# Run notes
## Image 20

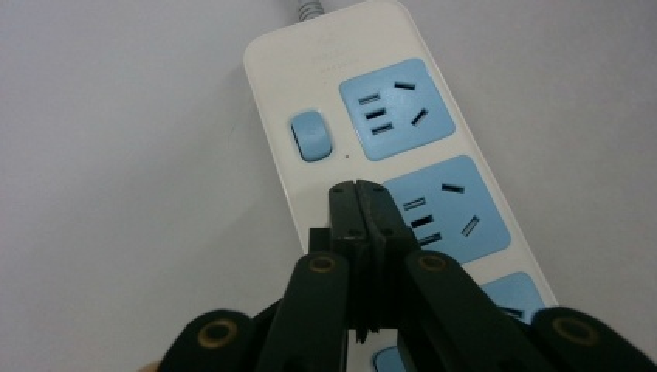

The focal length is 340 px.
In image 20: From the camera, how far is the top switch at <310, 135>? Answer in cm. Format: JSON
{"value_cm": 12.3}
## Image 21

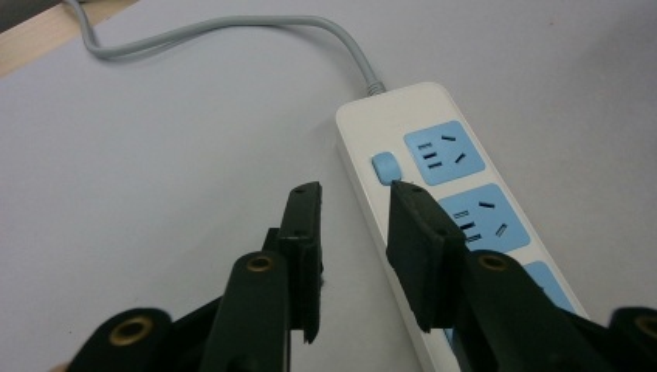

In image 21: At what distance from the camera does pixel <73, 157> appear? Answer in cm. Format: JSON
{"value_cm": 22.9}
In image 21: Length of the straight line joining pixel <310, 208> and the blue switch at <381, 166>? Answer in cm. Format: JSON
{"value_cm": 9.8}
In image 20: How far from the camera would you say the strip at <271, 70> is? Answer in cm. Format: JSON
{"value_cm": 13.4}
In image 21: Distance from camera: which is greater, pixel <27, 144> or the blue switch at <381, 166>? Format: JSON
{"value": "pixel <27, 144>"}
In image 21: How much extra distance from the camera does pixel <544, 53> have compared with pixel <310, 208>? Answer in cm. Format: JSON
{"value_cm": 16.2}
